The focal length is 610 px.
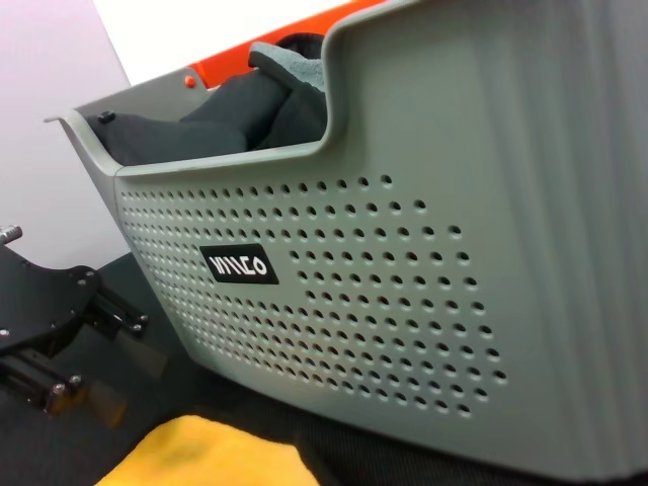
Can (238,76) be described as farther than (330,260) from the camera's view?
Yes

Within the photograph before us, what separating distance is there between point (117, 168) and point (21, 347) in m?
0.10

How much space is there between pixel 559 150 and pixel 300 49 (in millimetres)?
365

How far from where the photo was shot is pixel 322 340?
0.951 feet

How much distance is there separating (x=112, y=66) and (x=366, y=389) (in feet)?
2.15

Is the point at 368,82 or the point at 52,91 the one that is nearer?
the point at 368,82

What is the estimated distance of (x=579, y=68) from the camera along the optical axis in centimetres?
16.4

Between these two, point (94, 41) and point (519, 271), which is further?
point (94, 41)

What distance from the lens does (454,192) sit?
0.644 ft

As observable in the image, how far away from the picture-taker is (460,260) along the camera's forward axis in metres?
0.21

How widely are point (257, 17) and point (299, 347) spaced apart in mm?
408

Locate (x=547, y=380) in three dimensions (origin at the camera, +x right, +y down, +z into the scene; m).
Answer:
(0.076, 0.048, 0.218)

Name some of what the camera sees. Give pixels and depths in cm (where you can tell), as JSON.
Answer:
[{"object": "black tablecloth", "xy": [375, 457], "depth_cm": 30.3}, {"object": "yellow-orange towel", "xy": [208, 457]}]

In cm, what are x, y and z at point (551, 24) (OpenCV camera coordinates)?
(5.7, -5.6, 15.9)

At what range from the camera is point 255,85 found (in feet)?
1.19

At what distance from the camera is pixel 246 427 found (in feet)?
1.20

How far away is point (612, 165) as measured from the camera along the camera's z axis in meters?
0.18

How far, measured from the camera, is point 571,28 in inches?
6.29
